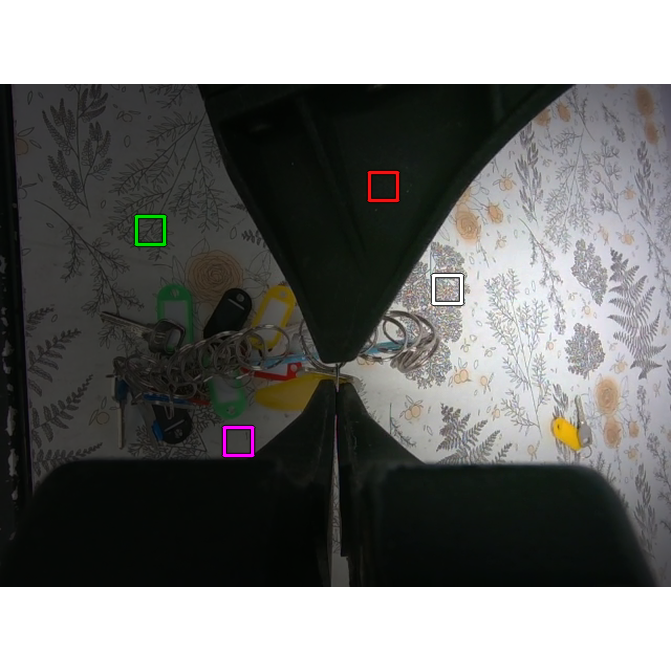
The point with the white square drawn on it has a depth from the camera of 0.368 m.
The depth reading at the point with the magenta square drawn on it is 0.285 m.
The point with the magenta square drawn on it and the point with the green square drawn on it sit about 0.156 m from each other.
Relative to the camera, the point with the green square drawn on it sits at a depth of 0.273 m.
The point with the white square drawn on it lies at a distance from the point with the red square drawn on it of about 0.280 m.
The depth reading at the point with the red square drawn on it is 0.101 m.
